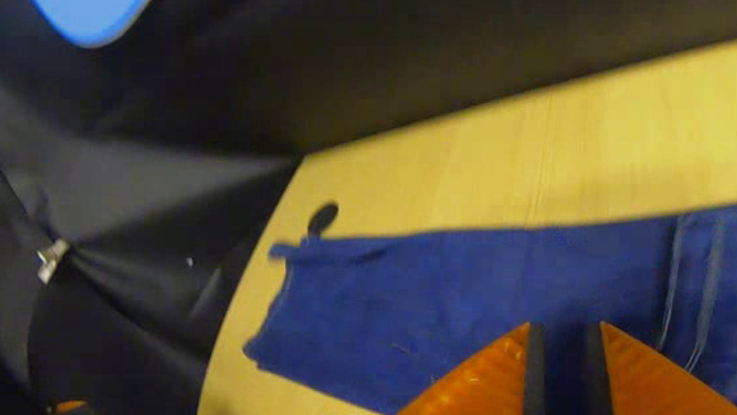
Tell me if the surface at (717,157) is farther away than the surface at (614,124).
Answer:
No
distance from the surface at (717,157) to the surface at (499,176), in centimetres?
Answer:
20.4 centimeters
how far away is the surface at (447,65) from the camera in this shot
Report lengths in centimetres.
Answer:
41.3 centimeters
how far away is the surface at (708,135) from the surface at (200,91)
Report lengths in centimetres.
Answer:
59.6 centimeters
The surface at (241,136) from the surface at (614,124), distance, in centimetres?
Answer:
54.8 centimeters
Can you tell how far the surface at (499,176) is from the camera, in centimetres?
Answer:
38.9 centimeters
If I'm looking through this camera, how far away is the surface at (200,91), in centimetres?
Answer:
53.8 centimeters
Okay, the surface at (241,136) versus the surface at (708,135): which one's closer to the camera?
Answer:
The surface at (708,135)
